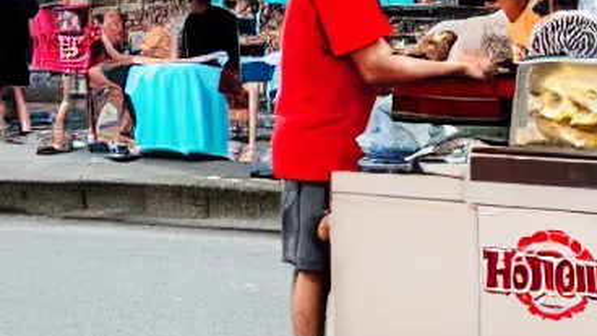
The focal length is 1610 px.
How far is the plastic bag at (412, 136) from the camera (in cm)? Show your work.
Edge pixels: (377, 99), (450, 135)
Physical span ≈ 27.8 cm
Span in pixels = √((450 - 377)² + (135 - 99)²) = 81 px
Depth = focal length · physical span / span in pixels = 1610 · 27.8 / 81 = 552.6 cm
